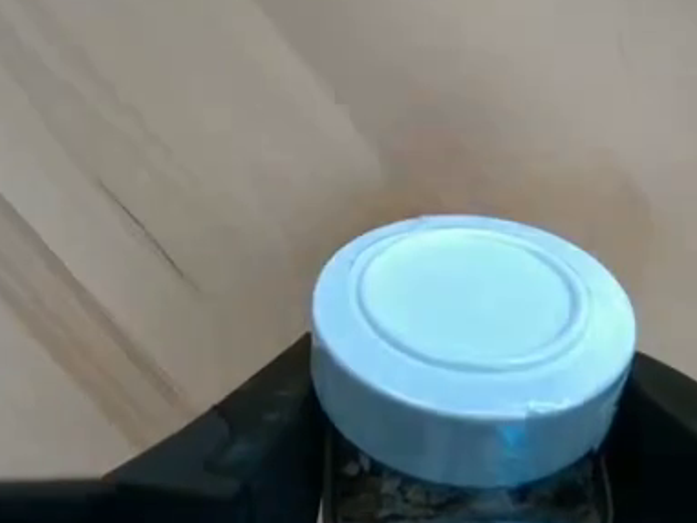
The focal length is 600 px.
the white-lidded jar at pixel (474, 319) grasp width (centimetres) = 4.2
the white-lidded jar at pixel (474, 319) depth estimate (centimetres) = 8.1
